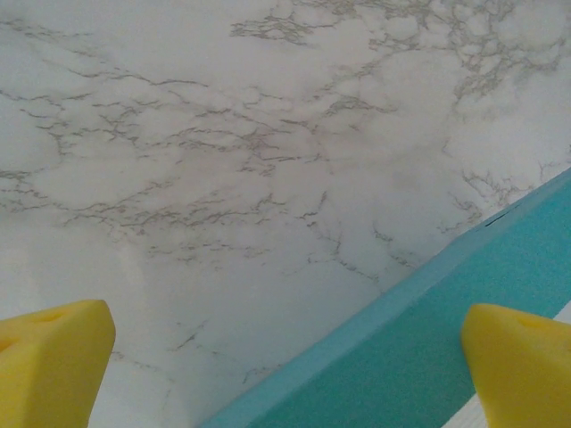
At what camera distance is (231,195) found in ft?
0.739

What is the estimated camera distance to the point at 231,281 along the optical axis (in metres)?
0.211

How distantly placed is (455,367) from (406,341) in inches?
0.64

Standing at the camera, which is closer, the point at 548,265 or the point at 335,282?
the point at 548,265

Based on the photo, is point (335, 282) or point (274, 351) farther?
point (335, 282)

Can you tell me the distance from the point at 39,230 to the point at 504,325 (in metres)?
0.214

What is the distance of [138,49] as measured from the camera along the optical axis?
0.763 feet

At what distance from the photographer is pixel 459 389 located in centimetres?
9.3

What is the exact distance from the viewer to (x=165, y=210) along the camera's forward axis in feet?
0.691

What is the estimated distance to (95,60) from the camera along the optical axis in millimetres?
222

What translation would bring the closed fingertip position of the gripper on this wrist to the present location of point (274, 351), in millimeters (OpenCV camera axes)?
(-7, 53, 112)

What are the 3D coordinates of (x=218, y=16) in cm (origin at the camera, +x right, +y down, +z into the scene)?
(-4.9, -14.6, 25.8)

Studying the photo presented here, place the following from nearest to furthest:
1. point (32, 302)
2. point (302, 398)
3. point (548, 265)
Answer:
1. point (302, 398)
2. point (548, 265)
3. point (32, 302)

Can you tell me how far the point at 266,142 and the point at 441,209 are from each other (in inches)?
5.73

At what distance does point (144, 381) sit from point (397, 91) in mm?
276

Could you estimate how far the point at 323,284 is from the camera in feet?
0.746

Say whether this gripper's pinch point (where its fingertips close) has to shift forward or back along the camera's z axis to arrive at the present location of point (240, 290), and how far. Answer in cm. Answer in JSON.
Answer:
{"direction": "forward", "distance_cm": 11.6}

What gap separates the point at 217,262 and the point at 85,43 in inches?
6.51

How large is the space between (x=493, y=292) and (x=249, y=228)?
14.7 cm

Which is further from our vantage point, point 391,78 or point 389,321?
point 391,78

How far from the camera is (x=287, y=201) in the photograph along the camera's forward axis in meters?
0.235

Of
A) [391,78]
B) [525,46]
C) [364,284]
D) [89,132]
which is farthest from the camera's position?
[525,46]

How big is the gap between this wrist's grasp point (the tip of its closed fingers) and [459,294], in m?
0.051

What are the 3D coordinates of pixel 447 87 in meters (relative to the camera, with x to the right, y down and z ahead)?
(0.145, -0.111, 0.308)

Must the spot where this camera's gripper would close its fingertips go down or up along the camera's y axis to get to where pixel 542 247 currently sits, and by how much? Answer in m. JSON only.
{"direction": "up", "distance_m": 0.018}

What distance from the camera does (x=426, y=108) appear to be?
0.966 feet

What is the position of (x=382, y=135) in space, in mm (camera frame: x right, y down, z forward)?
(77, -61, 273)
